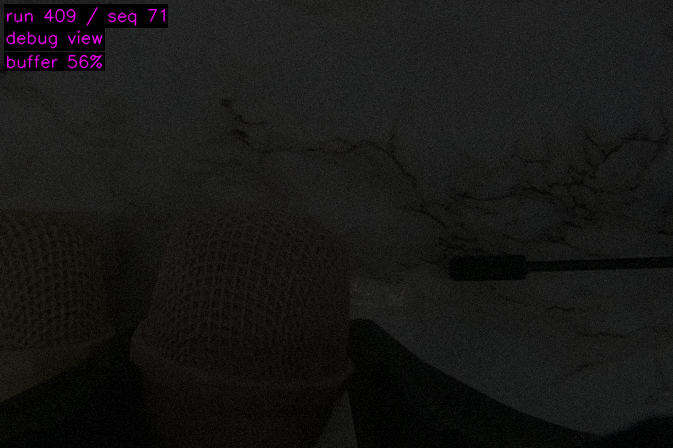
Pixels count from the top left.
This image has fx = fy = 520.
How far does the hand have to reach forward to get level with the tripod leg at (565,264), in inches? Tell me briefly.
Roughly 1.1 inches.
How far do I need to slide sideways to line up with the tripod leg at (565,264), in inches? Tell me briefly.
Looks like 4.0 inches to the right.
